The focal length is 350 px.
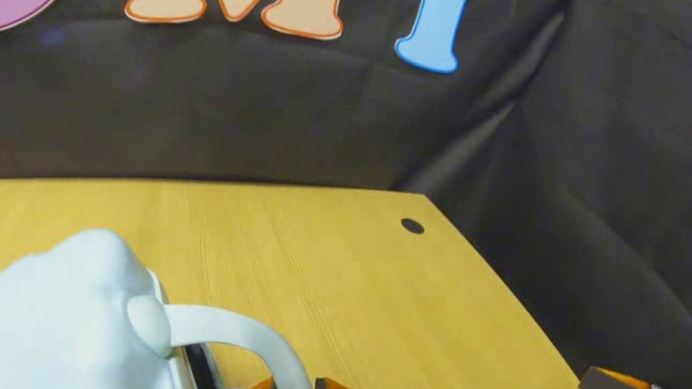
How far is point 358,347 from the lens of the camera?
0.377m

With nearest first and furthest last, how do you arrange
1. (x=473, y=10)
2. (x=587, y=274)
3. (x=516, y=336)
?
1. (x=516, y=336)
2. (x=473, y=10)
3. (x=587, y=274)

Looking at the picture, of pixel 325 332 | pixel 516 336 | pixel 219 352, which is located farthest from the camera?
pixel 516 336

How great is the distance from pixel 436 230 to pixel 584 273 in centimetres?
49.6

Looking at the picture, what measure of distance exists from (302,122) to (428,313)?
0.424 m

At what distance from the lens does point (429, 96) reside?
27.08 inches

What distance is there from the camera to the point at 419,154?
0.776m

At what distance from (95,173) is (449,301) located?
654mm

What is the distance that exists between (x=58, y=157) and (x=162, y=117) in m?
0.208

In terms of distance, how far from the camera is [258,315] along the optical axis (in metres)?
0.375

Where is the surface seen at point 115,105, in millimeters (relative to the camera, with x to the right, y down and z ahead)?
(-349, -175, 431)

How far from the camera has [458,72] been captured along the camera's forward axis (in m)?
0.680

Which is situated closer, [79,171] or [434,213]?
[79,171]

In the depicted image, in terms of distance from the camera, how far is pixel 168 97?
467mm

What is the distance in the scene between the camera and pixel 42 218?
1.204ft

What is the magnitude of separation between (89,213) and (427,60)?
686mm

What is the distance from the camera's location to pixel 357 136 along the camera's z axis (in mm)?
677

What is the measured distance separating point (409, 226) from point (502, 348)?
13.17 inches

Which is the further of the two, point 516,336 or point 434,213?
point 434,213

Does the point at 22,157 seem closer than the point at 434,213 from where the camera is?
Yes

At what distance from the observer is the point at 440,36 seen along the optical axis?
0.613 m

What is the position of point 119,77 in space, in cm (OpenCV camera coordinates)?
(-32.9, -21.7, 40.6)

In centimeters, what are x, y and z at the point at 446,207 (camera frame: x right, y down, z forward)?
(26.1, 3.3, 85.5)
